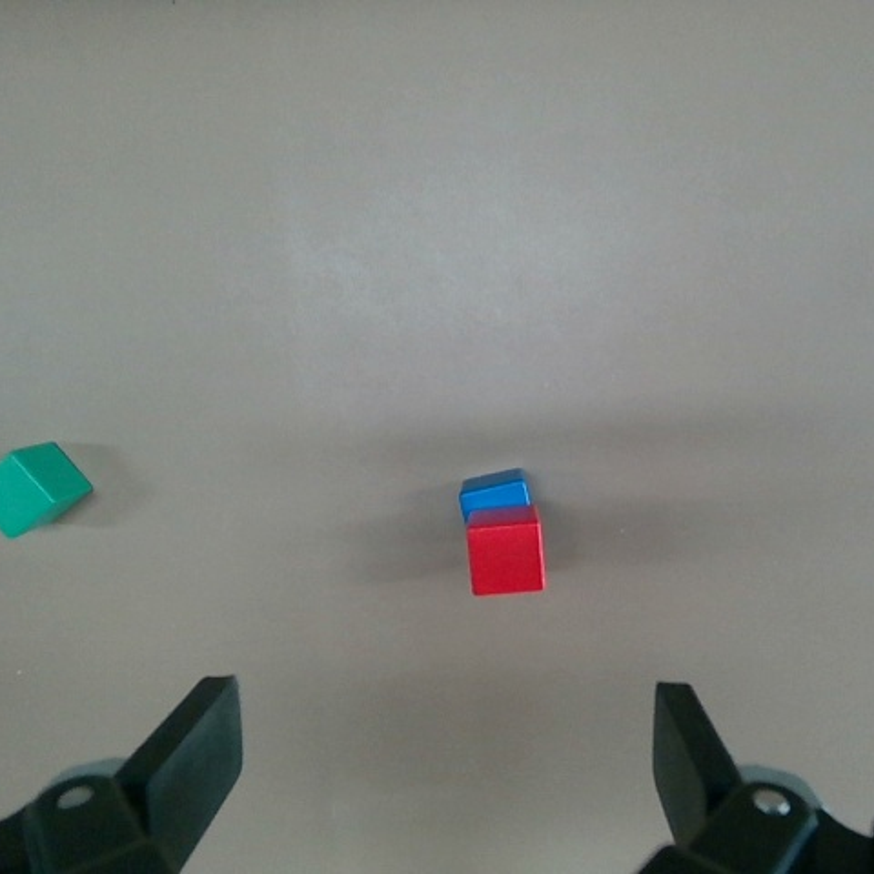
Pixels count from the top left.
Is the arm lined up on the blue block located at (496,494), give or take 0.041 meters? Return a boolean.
true
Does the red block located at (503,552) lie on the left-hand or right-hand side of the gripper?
Right.
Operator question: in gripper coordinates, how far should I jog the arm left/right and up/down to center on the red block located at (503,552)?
It's 0.02 meters right and 0.05 meters down in the gripper's frame.
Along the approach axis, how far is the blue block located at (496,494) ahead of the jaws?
0.35 meters in the pointing direction.
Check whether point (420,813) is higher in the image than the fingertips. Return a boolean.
False.
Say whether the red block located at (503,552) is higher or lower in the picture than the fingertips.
The red block located at (503,552) is higher in the picture.
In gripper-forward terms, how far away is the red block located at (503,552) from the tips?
Roughly 0.30 meters.
